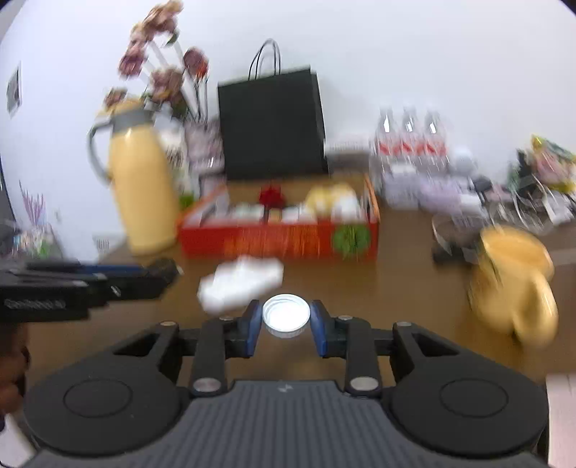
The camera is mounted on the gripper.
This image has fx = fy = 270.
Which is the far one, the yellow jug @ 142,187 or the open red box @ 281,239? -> yellow jug
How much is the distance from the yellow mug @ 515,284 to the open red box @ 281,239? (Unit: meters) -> 0.312
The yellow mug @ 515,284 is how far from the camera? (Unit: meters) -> 0.196
